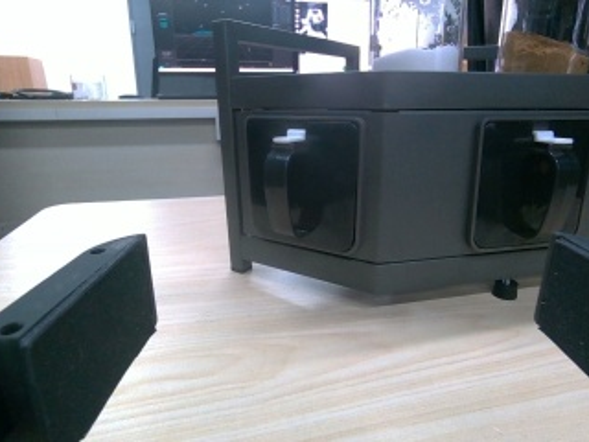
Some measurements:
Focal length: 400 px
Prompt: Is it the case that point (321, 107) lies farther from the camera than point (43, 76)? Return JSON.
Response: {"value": false}

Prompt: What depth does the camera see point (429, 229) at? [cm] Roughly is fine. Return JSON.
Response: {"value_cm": 18}

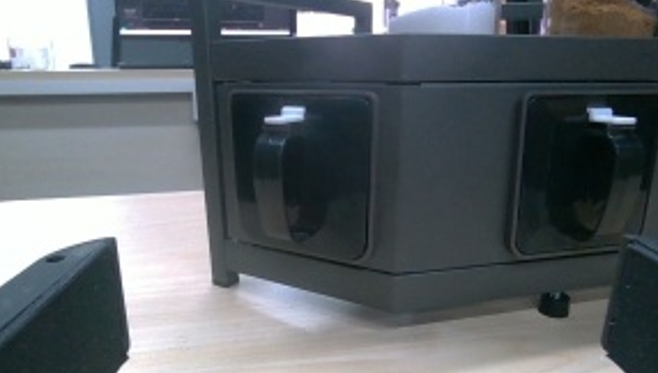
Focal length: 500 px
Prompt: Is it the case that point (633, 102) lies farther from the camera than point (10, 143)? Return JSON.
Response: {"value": false}

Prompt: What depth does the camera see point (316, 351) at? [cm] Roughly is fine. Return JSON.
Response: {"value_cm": 18}

